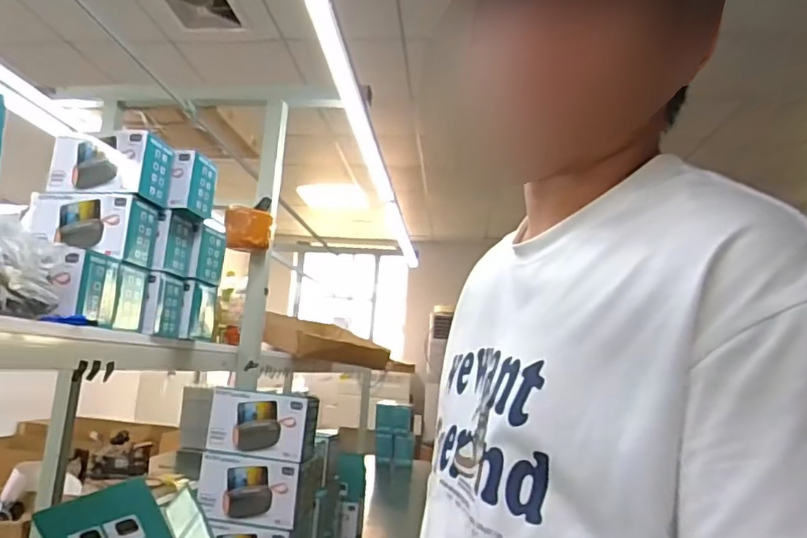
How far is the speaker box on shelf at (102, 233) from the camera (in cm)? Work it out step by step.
Endpoints: (31, 199), (156, 236)
True size ≈ 21.3 cm
Size in the image = sqrt((156 - 31)^2 + (236 - 199)^2) = 130 px
Focal length ≈ 580 px
Depth = focal length * true size / size in the image = 580 * 21.3 / 130 = 95.0 cm
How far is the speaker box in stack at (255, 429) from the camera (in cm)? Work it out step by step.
Endpoints: (209, 417), (316, 430)
True size ≈ 18.8 cm
Size in the image = sqrt((316 - 209)^2 + (430 - 417)^2) = 108 px
Depth = focal length * true size / size in the image = 580 * 18.8 / 108 = 101.0 cm
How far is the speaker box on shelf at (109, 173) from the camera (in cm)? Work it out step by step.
Endpoints: (52, 155), (171, 171)
True size ≈ 19.9 cm
Size in the image = sqrt((171 - 52)^2 + (171 - 155)^2) = 120 px
Depth = focal length * true size / size in the image = 580 * 19.9 / 120 = 96.2 cm
